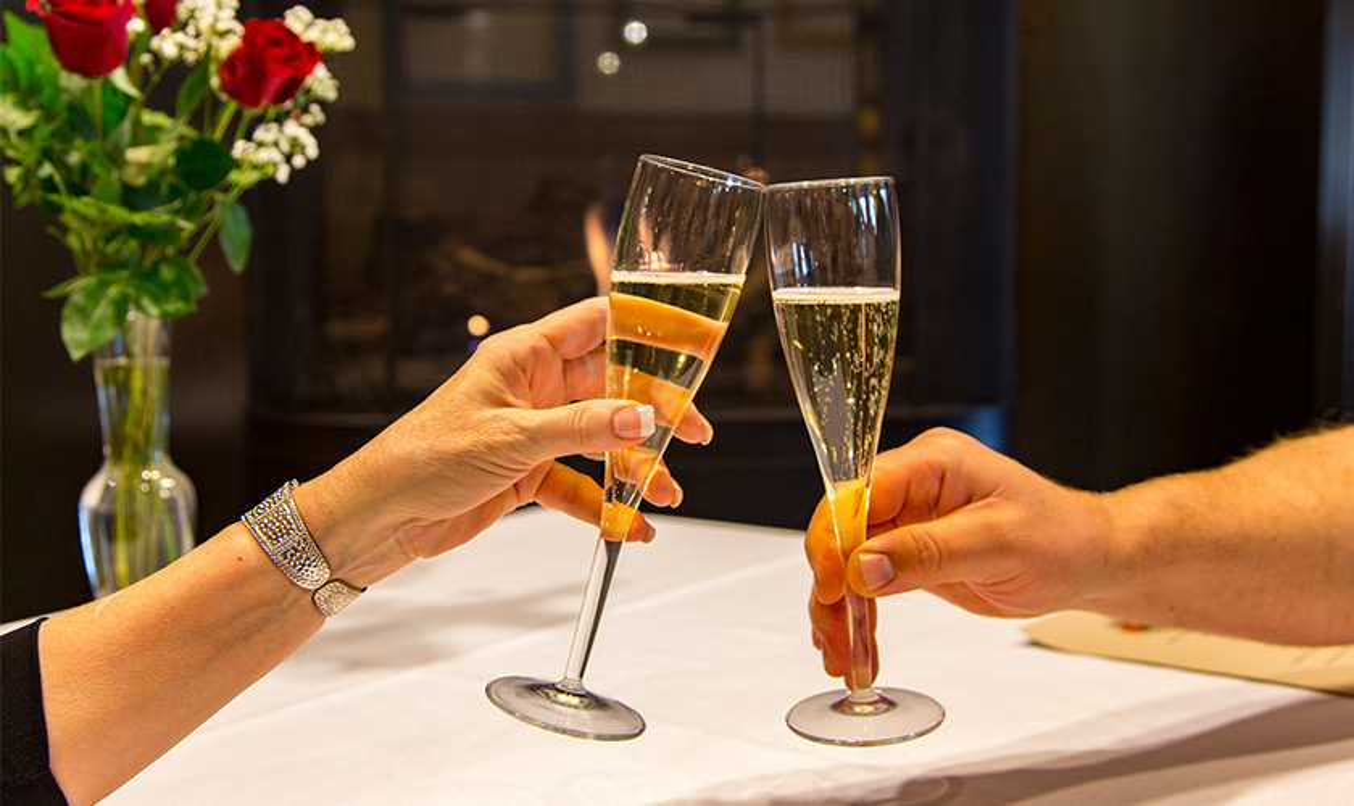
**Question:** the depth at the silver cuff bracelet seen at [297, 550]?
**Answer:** Roughly 808 millimetres

